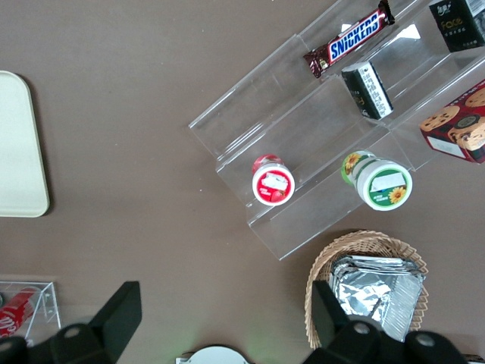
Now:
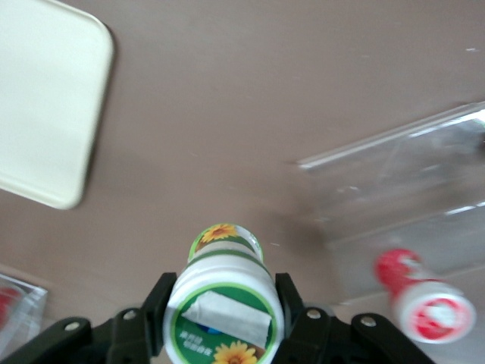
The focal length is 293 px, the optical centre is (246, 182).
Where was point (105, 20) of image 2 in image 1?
[17, 71]
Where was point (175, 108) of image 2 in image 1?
[89, 115]
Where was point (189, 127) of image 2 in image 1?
[104, 125]
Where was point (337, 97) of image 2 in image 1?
[196, 66]
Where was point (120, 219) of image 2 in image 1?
[85, 210]
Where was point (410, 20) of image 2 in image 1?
out of view
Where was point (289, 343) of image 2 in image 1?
on the gripper
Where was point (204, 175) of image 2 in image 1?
[129, 156]
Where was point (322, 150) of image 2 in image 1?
[203, 108]
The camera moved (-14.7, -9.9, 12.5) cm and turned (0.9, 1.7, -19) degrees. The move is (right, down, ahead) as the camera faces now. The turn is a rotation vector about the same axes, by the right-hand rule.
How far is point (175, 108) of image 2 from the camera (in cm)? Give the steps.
In image 1: (89, 115)
Lens distortion: small
With the camera's turn undone = (89, 115) rotated by (-0.9, -1.7, 19) degrees = (109, 69)
Parallax in x = 109 − 175 = -66 px
Pixels from centre = 109 − 246 = -137 px
Depth = (focal length × move right − pixels from centre × move ahead) / parallax = (293 × (-14.7) − (-137) × 12.5) / (-66) = (-4307.1 − (-1712.5)) / (-66) = -2594.6 / (-66) = 39.3 cm
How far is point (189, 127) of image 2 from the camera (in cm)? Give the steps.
In image 1: (104, 125)
Lens distortion: small
With the camera's turn undone = (104, 125) rotated by (-0.9, -1.7, 19) degrees = (120, 84)
Parallax in x = 120 − 189 = -69 px
Pixels from centre = 120 − 246 = -126 px
Depth = (focal length × move right − pixels from centre × move ahead) / parallax = (293 × (-14.7) − (-126) × 12.5) / (-69) = (-4307.1 − (-1575)) / (-69) = -2732.1 / (-69) = 39.6 cm
